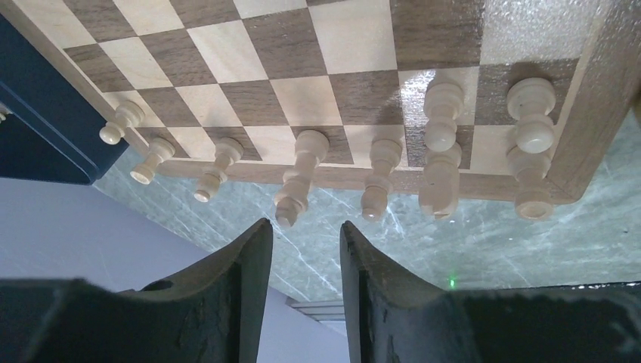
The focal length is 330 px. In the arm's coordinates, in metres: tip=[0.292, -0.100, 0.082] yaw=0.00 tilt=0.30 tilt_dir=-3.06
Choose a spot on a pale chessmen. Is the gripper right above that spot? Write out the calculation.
Pale chessmen: pixel (312, 143)
Going straight down, the gripper lands at: (337, 144)
Error right in the image ≈ -0.012 m
Error up in the image ≈ 0.003 m
Image right, in the arm's axes = (cos(yaw), sin(yaw)) = (cos(0.00), sin(0.00)) = (1.000, 0.000)
Image up, in the arm's axes = (-sin(yaw), cos(yaw)) = (0.000, 1.000)
Move = error right × image right + error up × image up = -0.012 × (1.000, 0.000) + 0.003 × (0.000, 1.000) = (-0.012, 0.003) m
Target = tip + move = (0.292, -0.100) + (-0.012, 0.003) = (0.280, -0.097) m
Length of the move = √((-0.012)² + 0.003²) = 0.012 m
Lined up (within 0.02 m)? 0.012 < 0.02, so yes
